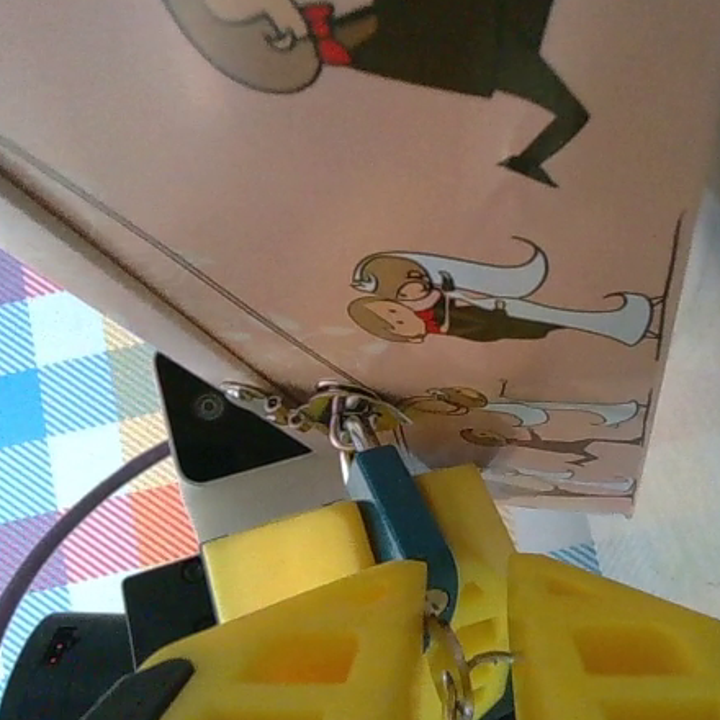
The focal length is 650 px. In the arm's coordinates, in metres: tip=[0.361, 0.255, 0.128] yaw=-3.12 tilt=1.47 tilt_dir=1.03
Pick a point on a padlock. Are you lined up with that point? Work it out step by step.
Padlock: at (396, 498)
Going straight down, the gripper lands at: (462, 586)
Gap right in the picture ≈ -0.014 m
Gap up in the picture ≈ -0.008 m (as if seen from straight overhead; perspective puts the point's pixel above the landing spot)
Picture right, in the arm's axes = (cos(yaw), sin(yaw)) = (cos(-3.12), sin(-3.12)) = (-1.000, -0.022)
Picture up, in the arm's axes = (-sin(yaw), cos(yaw)) = (0.022, -1.000)
Move = gap right × picture right + gap up × picture up = -0.014 × (-1.000, -0.022) + (-0.008) × (0.022, -1.000) = (0.014, 0.008) m
Goal = tip + move = (0.361, 0.255) + (0.014, 0.008) = (0.375, 0.263) m
Length of the move = √(0.014² + 0.008²) = 0.016 m
Lined up (within 0.02 m)? 0.016 < 0.02, so yes
